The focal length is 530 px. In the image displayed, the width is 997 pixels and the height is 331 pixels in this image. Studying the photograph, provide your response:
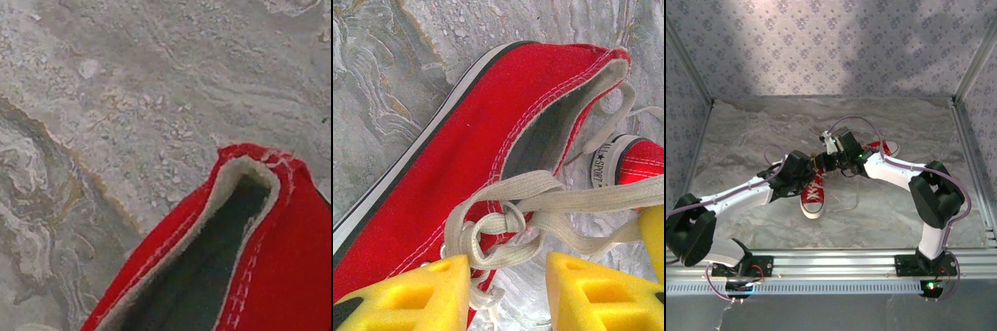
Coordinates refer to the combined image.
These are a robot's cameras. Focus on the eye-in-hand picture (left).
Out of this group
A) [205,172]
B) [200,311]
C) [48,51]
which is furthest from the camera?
[48,51]

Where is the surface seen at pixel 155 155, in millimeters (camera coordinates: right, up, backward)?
(-5, 4, -226)

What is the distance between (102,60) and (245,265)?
158mm

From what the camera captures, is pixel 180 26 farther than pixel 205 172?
Yes

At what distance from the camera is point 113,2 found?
264 mm

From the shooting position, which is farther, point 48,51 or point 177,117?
point 48,51

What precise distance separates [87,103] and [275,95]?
0.086 m

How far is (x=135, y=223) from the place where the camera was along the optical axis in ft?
0.716

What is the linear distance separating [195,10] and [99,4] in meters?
0.052

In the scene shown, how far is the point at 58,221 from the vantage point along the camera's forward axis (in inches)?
9.17

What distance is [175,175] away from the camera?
219mm

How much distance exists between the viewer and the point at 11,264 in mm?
235

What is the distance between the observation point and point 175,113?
0.229 m

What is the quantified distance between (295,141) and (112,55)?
0.098 m

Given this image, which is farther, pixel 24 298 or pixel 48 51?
pixel 48 51

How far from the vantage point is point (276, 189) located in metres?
0.124

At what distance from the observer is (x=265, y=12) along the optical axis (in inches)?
9.02

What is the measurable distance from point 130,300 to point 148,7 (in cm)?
17.0

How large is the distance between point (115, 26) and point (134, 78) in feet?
0.107

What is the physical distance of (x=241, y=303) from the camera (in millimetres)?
123

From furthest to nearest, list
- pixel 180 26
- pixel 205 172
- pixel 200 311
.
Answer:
1. pixel 180 26
2. pixel 205 172
3. pixel 200 311

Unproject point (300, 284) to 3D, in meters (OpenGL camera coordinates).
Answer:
(0.032, -0.029, -0.129)

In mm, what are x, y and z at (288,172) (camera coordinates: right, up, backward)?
(28, -2, -127)
